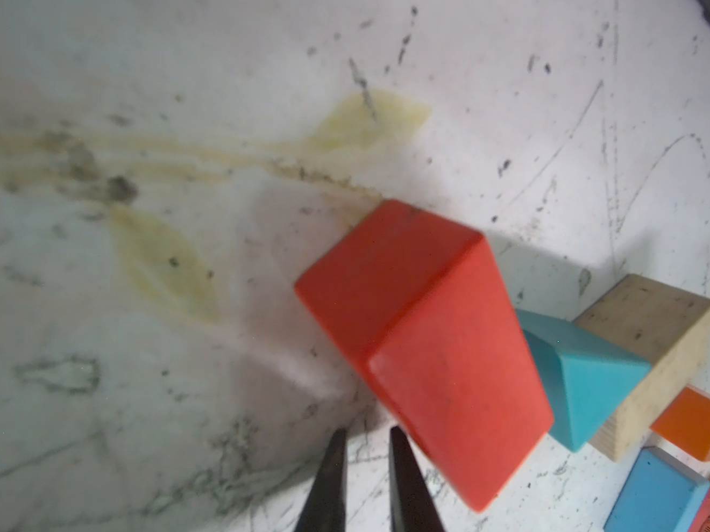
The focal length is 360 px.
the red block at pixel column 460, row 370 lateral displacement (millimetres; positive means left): -16
